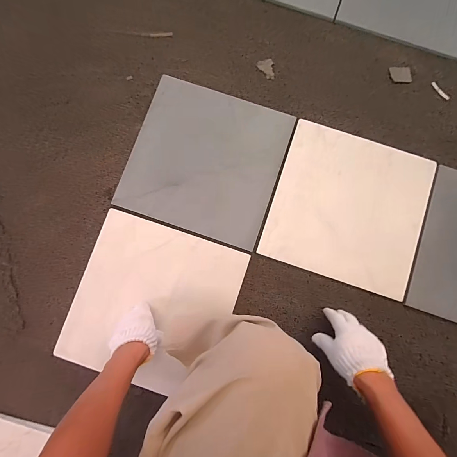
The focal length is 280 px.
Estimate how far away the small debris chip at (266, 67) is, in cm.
63.2
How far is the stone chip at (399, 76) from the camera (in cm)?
63.4
